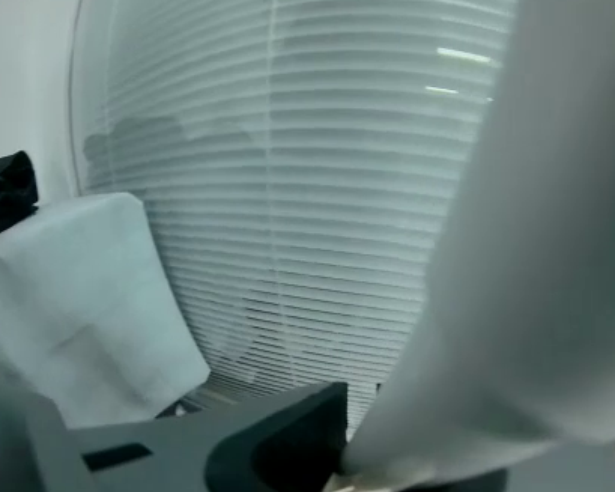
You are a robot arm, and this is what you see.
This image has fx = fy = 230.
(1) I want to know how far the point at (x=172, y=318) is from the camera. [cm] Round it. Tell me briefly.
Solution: The range from the camera to the point at (x=172, y=318) is 42 cm.
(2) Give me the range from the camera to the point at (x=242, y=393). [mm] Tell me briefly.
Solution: The point at (x=242, y=393) lies at roughly 518 mm from the camera.
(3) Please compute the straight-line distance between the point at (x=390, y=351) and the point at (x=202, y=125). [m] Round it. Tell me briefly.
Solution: The distance separating the point at (x=390, y=351) and the point at (x=202, y=125) is roughly 0.46 m.
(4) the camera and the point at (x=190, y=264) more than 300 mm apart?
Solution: yes
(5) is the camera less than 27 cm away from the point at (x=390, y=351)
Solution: no
